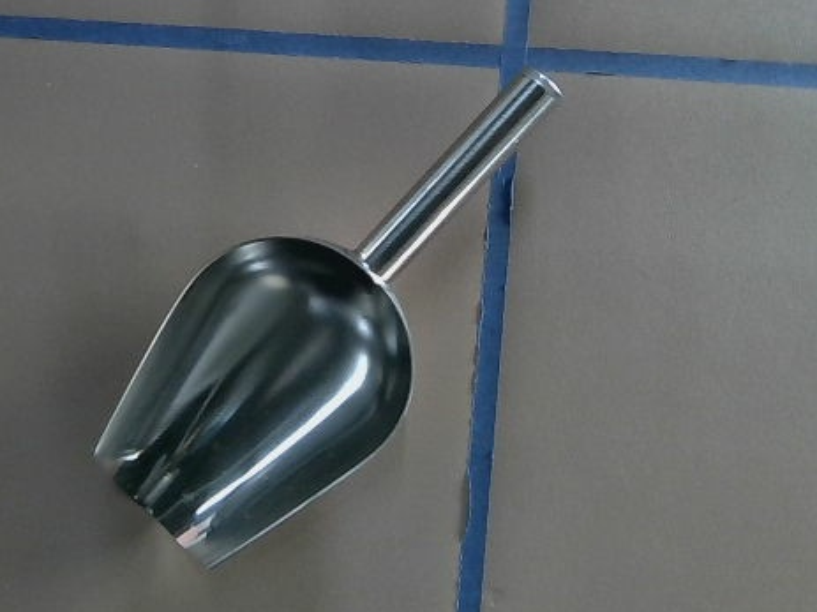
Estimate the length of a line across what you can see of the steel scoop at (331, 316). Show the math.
True span ≈ 23.5 cm
Endpoints: (143, 505), (559, 90)
Apparent span = √((559 − 143)² + (505 − 90)²) = 588 px
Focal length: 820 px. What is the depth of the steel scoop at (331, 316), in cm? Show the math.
Depth = focal length × true span / apparent span = 820 × 23.5 / 588 = 32.8 cm
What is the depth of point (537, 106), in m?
0.30
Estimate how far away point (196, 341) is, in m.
0.33
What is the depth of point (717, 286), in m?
0.34
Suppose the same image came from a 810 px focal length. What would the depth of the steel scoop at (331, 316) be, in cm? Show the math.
Depth = focal length × true span / apparent span = 810 × 23.5 / 588 = 32.4 cm
